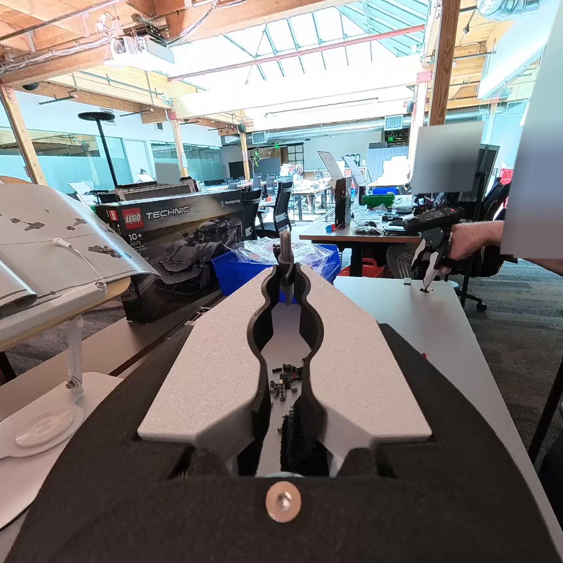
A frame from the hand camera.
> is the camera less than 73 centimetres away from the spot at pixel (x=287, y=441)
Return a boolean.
true
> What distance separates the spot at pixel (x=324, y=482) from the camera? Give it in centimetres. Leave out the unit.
4.9
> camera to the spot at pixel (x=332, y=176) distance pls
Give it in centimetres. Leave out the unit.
222.8
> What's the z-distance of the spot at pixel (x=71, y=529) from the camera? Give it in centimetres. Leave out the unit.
4.7
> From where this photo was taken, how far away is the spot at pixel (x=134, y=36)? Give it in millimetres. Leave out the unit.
3832
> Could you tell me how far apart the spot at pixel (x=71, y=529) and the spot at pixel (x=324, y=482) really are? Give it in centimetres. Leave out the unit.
4.3
